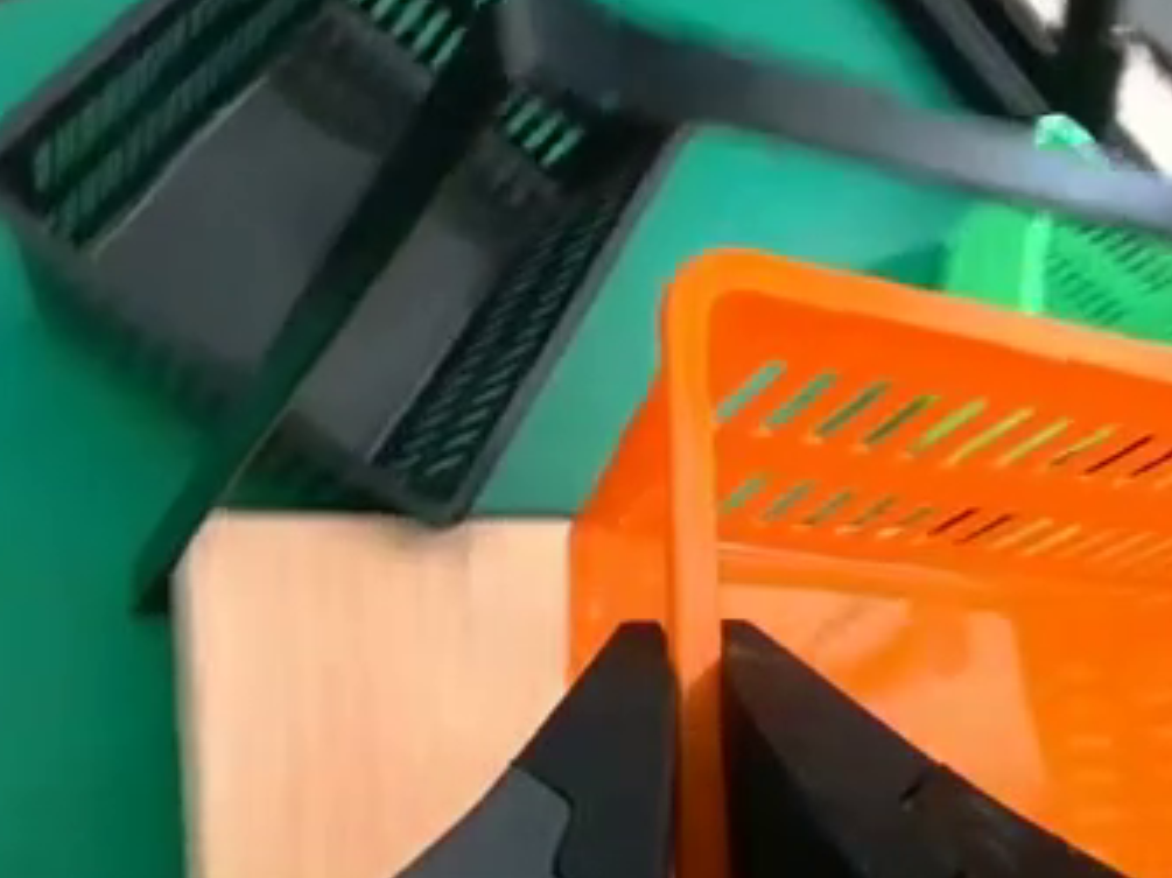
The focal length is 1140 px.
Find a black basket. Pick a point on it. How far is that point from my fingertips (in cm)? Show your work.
Where the fingertips would meet: at (676, 671), depth ≈ 10.9 cm
Black basket: at (180, 173), depth ≈ 27.2 cm
Ahead = object depth - fingertip depth = 27.2 - 10.9 = 16.3 cm
Right of the fingertips ≈ -10.3 cm
Down from the fingertips ≈ -9.1 cm
Total distance = √(ahead² + right² + down²) = √(16.3² + (-10.3)² + (-9.1)²) = 21.3 cm
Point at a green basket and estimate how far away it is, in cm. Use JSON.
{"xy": [1149, 278], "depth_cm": 42.8}
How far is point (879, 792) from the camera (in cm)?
7.1
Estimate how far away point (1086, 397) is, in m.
0.137
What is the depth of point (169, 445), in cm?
25.1
